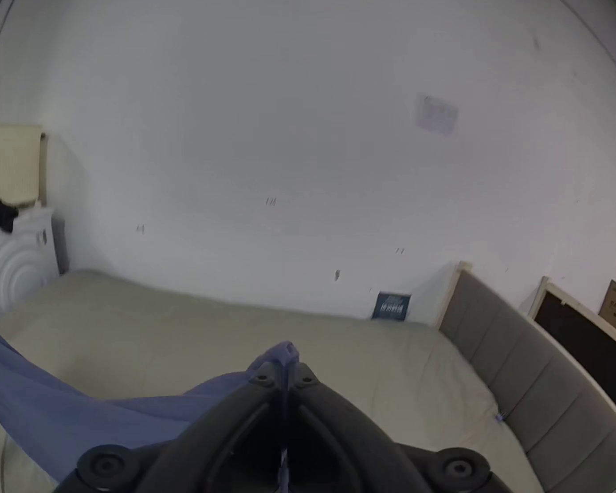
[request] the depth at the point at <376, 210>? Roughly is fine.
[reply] 108 centimetres
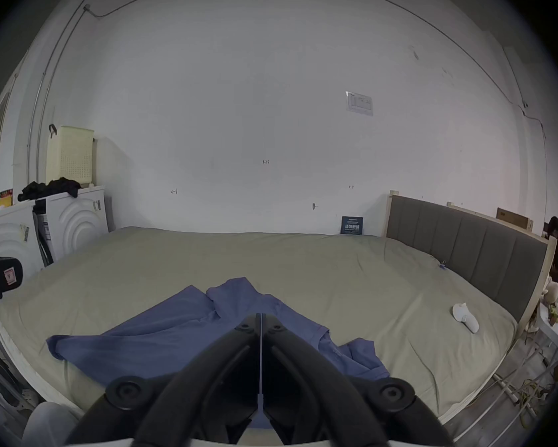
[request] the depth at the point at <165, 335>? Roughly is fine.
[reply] 33 centimetres
